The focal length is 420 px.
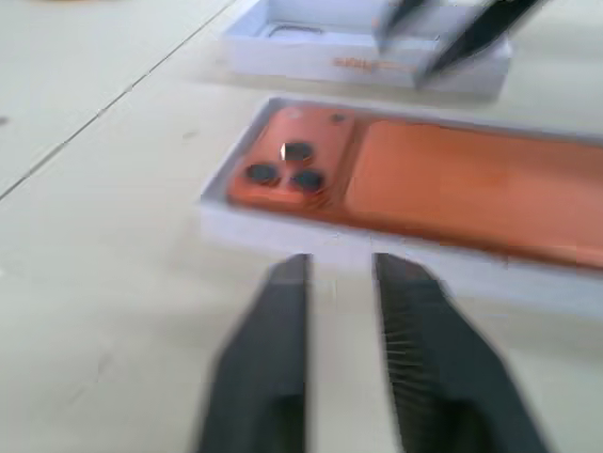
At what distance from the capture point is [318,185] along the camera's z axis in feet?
0.543

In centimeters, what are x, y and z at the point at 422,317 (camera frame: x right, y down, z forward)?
(2.0, 1.5, 7.1)

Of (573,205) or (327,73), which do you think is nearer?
(573,205)

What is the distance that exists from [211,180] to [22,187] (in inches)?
4.16

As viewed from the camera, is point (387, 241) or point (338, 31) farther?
point (338, 31)

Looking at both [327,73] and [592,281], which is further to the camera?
[327,73]

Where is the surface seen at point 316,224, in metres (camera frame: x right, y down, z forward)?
(0.006, -0.001, 0.157)

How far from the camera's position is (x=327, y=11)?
0.339 meters

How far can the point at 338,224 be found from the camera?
155 mm

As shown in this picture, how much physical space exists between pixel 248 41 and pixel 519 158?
0.191 m

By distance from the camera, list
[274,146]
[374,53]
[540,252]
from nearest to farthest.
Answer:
[540,252], [274,146], [374,53]

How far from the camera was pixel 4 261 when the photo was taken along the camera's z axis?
172 millimetres

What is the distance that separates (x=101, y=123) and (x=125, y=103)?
0.98 inches

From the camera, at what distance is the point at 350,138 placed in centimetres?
18.9

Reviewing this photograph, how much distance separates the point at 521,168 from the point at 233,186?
0.389 ft

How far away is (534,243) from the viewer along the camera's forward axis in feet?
0.464

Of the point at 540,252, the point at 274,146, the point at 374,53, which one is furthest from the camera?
the point at 374,53

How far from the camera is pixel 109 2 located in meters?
0.423

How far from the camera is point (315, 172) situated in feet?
0.560

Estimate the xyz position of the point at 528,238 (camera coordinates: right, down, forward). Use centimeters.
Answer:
(7.8, 0.4, 14.3)

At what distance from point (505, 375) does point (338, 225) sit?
0.313ft

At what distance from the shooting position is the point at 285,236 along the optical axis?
6.52 inches

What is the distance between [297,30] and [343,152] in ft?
0.676
